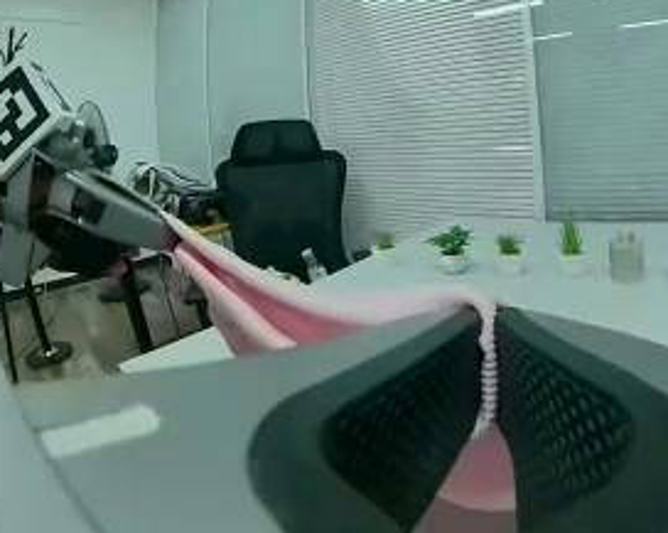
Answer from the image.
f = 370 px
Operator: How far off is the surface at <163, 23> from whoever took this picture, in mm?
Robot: 2920 mm
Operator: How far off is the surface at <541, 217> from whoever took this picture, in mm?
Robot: 1054 mm
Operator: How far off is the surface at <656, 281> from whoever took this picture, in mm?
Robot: 520 mm
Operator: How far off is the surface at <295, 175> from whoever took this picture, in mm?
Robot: 1564 mm
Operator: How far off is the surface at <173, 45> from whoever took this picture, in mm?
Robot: 2805 mm
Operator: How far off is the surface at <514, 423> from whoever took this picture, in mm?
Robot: 104 mm
